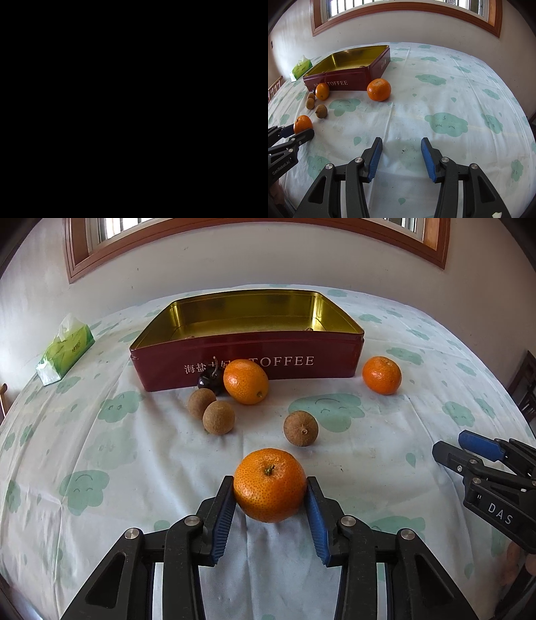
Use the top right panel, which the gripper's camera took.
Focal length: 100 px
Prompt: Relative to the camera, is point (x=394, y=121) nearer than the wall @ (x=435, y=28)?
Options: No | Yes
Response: Yes

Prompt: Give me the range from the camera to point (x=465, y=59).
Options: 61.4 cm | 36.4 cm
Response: 36.4 cm

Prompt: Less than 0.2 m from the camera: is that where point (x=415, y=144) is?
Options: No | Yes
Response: Yes

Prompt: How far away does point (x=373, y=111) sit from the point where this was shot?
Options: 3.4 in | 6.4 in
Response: 6.4 in

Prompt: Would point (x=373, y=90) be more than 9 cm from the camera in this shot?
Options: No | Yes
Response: Yes

